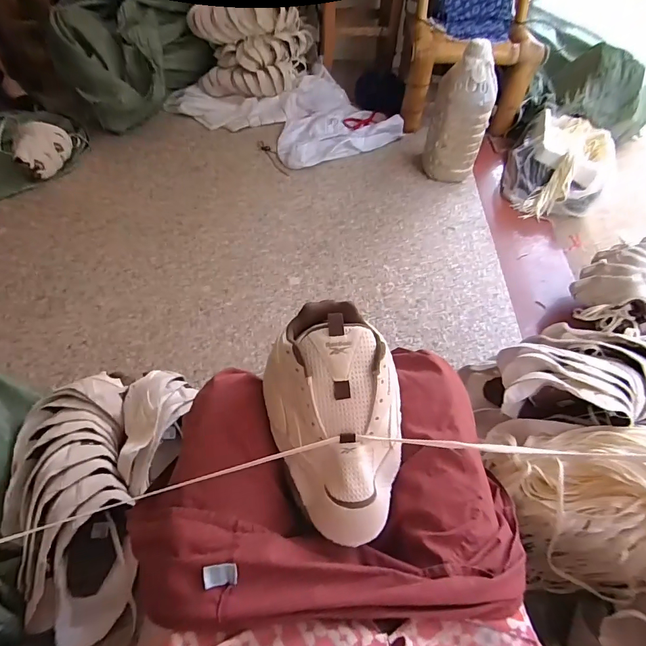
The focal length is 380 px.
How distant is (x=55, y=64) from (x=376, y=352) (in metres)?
2.27

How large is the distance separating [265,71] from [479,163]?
97.1 cm

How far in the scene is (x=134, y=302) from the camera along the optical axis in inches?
40.61

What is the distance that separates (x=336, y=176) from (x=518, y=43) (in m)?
0.82

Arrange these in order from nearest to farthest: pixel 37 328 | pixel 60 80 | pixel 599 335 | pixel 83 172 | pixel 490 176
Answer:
pixel 599 335 → pixel 37 328 → pixel 83 172 → pixel 490 176 → pixel 60 80

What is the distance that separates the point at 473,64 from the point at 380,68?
62.4cm

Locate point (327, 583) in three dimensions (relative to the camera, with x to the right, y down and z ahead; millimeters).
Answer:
(4, 225, 325)

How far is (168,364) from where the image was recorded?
0.95m

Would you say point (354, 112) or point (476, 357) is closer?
point (476, 357)

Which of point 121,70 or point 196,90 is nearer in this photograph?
point 121,70

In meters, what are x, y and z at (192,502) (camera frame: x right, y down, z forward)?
(-0.127, 0.175, 0.368)

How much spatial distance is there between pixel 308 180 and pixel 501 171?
76.5 centimetres

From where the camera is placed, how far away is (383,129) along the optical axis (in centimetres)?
153.4

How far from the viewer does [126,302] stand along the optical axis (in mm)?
1032

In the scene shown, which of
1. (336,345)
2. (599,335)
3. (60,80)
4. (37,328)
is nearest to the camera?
(336,345)

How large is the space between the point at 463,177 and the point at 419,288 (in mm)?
575

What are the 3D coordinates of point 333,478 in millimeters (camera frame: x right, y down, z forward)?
(10, 152, 368)

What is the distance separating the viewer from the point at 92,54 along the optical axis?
1.34 m

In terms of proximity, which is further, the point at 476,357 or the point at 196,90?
the point at 196,90

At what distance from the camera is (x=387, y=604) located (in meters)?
0.32

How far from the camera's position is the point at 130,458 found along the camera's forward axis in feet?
2.29

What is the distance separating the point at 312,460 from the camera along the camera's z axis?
0.39 meters

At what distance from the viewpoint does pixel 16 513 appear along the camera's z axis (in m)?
0.66
